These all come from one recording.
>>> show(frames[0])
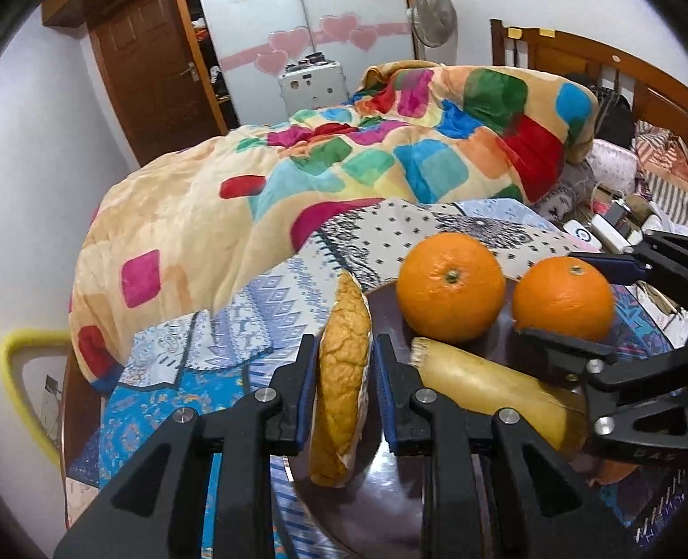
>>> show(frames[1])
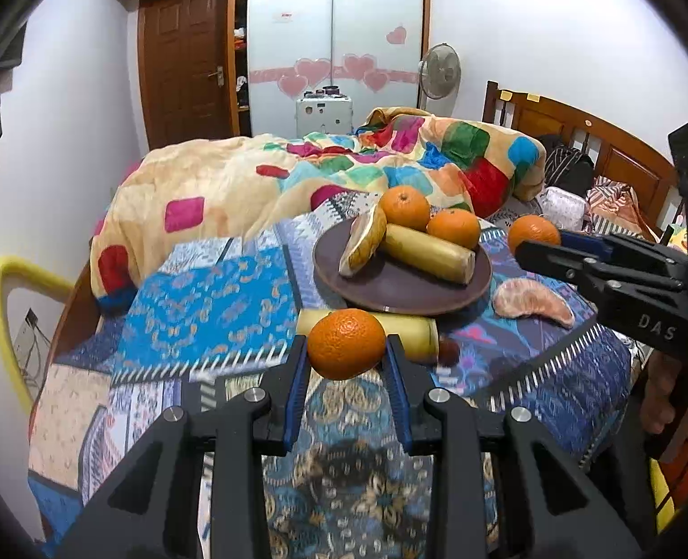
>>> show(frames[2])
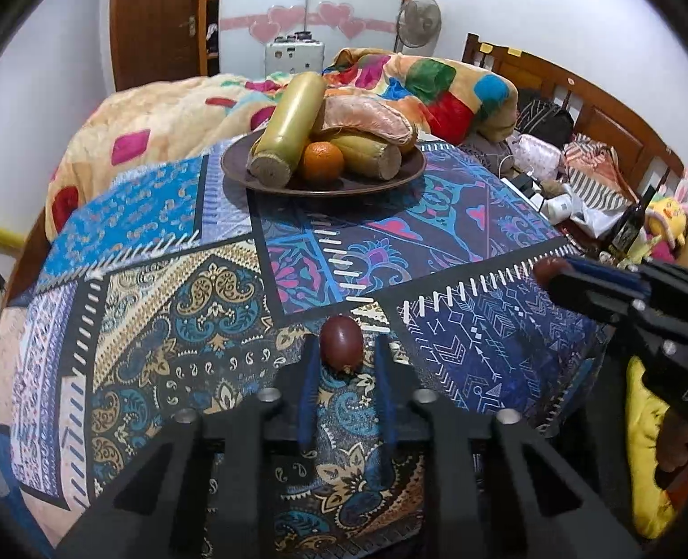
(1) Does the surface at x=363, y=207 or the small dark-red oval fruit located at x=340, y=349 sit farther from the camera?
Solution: The surface at x=363, y=207
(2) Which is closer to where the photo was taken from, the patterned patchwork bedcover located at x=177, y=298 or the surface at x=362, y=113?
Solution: The patterned patchwork bedcover located at x=177, y=298
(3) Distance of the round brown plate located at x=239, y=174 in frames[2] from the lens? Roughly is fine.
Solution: About 206 millimeters
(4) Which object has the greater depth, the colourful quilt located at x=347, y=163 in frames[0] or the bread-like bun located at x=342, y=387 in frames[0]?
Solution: The colourful quilt
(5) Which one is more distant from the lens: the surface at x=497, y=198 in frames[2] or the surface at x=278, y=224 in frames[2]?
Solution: The surface at x=497, y=198 in frames[2]
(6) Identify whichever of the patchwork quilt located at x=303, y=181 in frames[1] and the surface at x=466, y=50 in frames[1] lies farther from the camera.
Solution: The surface at x=466, y=50 in frames[1]
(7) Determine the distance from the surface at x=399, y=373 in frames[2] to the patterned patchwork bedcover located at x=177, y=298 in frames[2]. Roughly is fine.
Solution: About 132 millimeters
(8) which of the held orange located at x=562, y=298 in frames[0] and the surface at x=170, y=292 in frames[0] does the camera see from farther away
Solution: The surface at x=170, y=292 in frames[0]
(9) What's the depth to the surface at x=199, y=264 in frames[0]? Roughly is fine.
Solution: About 344 millimeters
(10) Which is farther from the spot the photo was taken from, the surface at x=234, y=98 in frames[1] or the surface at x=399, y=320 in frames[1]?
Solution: The surface at x=234, y=98 in frames[1]
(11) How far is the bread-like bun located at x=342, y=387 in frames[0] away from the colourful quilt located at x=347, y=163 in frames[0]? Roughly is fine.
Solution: About 415 millimeters
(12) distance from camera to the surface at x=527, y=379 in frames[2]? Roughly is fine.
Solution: About 117 millimeters
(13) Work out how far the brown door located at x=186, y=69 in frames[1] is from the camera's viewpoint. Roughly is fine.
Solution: About 1560 millimeters
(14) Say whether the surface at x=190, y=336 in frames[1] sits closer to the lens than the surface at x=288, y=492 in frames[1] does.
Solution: No
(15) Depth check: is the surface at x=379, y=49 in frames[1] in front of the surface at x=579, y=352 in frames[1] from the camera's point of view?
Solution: No
